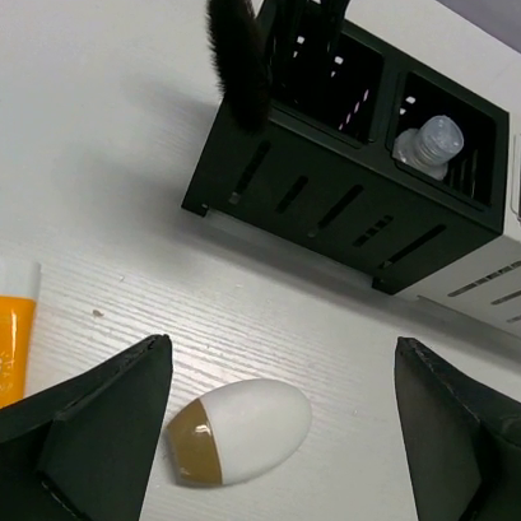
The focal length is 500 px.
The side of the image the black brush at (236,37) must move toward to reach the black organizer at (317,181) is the right.
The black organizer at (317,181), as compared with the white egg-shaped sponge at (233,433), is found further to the right in the image.
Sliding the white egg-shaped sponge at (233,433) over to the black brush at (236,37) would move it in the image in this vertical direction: up.
